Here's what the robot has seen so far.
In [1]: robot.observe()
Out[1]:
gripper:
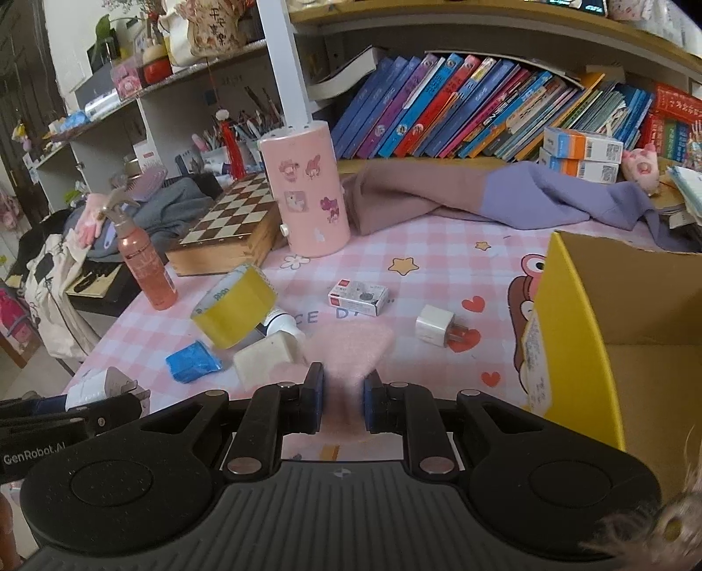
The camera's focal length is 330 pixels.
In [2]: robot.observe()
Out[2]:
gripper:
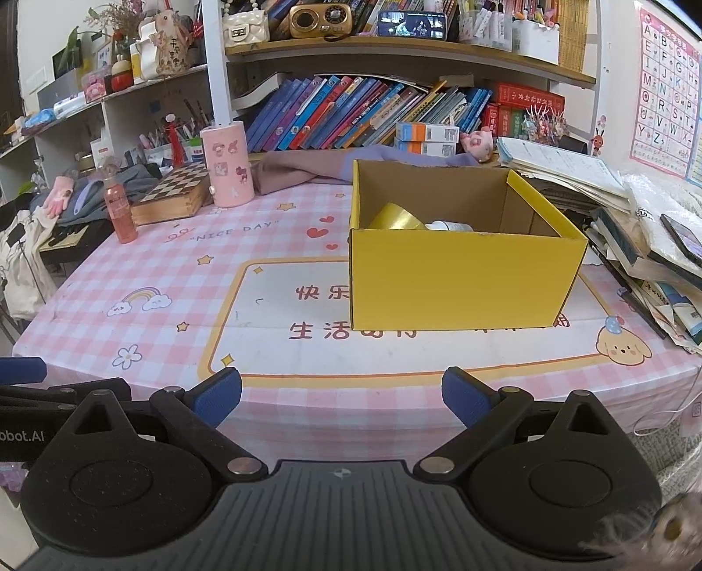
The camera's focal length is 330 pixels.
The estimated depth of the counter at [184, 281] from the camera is 41.7 centimeters.
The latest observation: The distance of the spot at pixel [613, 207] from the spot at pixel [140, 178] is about 101.5 centimeters.
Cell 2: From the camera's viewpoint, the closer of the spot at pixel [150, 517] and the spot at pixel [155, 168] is the spot at pixel [150, 517].
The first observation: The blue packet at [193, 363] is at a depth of 29.1 centimeters.
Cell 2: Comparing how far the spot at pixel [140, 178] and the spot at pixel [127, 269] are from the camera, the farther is the spot at pixel [140, 178].
